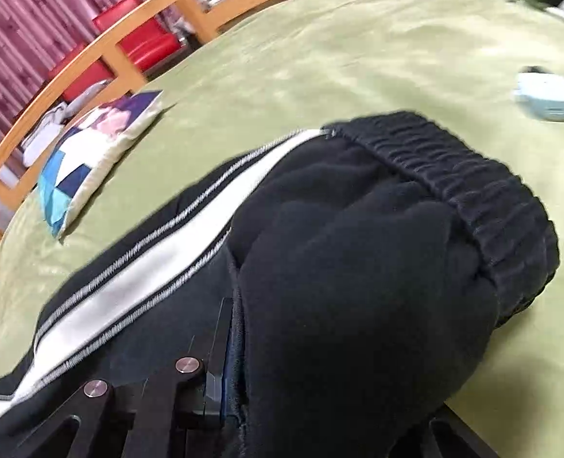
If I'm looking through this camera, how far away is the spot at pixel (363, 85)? I'd say 31.5 centimeters.
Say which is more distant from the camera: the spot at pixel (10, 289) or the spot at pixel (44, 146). It's the spot at pixel (44, 146).
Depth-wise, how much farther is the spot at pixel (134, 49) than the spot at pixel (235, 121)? The spot at pixel (134, 49) sits 112.4 centimeters further back.
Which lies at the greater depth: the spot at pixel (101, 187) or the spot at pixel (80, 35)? The spot at pixel (80, 35) is the more distant one.
